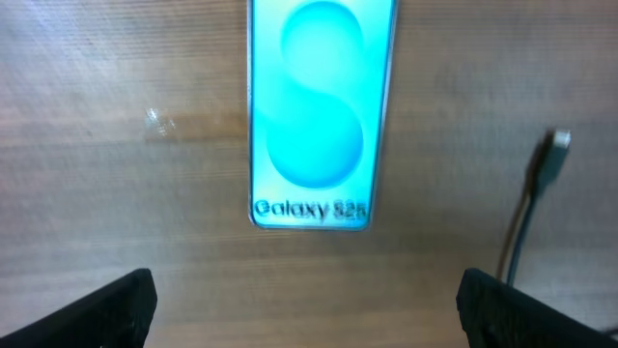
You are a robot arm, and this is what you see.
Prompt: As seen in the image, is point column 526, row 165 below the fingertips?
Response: No.

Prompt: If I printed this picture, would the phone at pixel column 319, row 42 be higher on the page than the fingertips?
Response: Yes.

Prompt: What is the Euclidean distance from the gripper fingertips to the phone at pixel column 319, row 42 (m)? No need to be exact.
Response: The gap is 0.11 meters.

